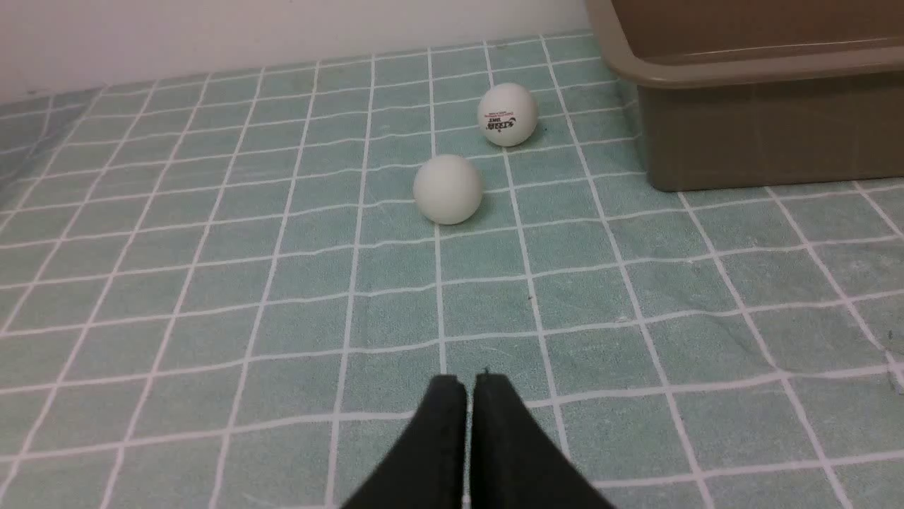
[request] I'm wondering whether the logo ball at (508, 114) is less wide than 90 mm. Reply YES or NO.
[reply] YES
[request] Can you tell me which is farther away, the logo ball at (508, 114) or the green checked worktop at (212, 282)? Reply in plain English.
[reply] Ranking the logo ball at (508, 114) and the green checked worktop at (212, 282) by depth, the farther comes out as the logo ball.
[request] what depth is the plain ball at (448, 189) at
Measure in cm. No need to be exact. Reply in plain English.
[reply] The plain ball at (448, 189) lies at roughly 35 cm from the camera.
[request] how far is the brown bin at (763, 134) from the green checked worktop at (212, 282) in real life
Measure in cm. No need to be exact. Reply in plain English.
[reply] The Euclidean distance from the green checked worktop at (212, 282) to the brown bin at (763, 134) measures 30 cm.
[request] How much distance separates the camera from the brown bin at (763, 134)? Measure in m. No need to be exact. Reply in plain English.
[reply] From where the picture was taken, the brown bin at (763, 134) is about 0.33 m away.
